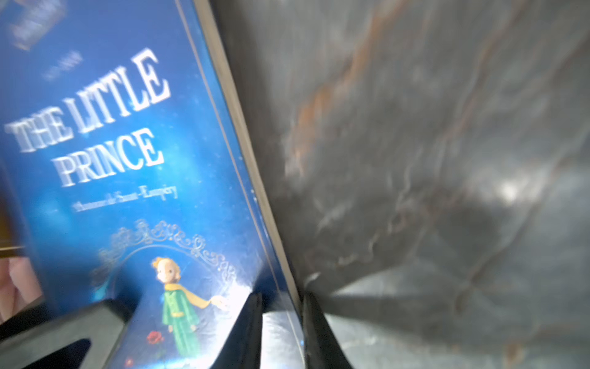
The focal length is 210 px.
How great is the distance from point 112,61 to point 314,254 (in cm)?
9.6

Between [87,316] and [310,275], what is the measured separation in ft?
0.353

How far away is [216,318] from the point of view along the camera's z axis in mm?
98

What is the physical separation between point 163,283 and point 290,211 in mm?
70

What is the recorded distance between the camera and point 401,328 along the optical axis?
7.7 centimetres

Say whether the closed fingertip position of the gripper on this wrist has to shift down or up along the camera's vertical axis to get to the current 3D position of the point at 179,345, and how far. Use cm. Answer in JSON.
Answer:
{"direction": "down", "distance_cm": 3.3}

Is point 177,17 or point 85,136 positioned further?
point 85,136

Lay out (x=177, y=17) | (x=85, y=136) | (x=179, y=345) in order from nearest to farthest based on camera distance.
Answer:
(x=177, y=17) → (x=85, y=136) → (x=179, y=345)

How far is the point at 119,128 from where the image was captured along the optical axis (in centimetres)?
7.7

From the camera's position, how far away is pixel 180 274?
0.093 m

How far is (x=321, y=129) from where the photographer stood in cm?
6.3

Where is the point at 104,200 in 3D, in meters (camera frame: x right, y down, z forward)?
(-0.080, 0.007, 0.093)

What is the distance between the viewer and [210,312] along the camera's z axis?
9.7cm

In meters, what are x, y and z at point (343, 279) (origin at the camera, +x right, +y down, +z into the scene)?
(0.024, 0.035, 0.082)

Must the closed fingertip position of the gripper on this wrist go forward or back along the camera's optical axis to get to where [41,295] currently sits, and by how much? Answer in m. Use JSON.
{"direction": "forward", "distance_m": 0.037}

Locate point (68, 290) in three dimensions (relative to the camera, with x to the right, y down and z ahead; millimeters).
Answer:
(-127, 59, 122)

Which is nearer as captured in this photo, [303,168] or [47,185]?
[303,168]

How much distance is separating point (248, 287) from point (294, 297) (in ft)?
0.062

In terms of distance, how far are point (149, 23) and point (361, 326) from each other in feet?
0.413

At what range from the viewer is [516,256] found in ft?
0.170

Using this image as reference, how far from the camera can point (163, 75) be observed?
0.214 ft

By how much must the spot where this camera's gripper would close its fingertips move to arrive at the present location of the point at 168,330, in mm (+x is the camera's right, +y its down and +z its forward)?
(-60, 23, 16)

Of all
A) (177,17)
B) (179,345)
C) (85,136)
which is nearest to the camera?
(177,17)

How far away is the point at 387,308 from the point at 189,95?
0.322 feet

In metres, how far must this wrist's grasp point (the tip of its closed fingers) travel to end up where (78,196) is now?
0.105

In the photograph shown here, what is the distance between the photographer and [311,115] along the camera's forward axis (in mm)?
63
